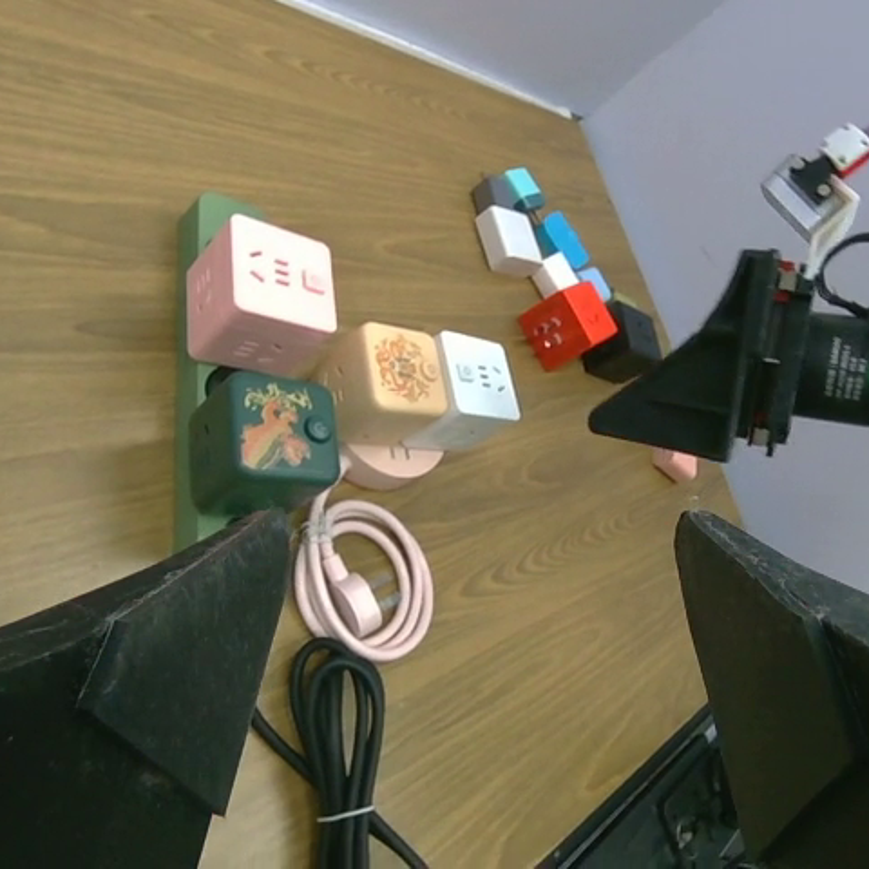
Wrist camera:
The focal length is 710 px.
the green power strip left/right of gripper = left
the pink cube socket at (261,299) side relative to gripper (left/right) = left
